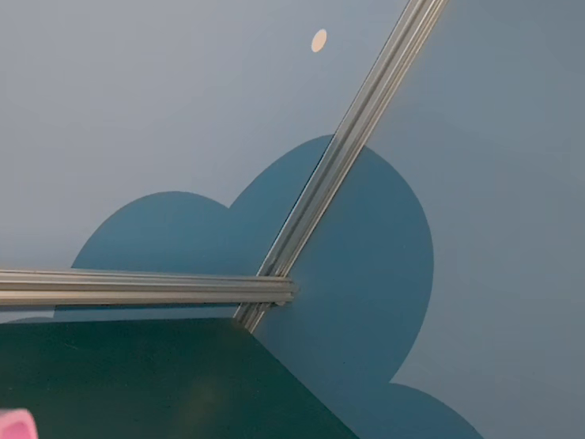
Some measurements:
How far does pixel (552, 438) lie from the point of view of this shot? 0.758 m
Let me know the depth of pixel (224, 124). 0.730 m
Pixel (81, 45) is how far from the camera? 0.536 m
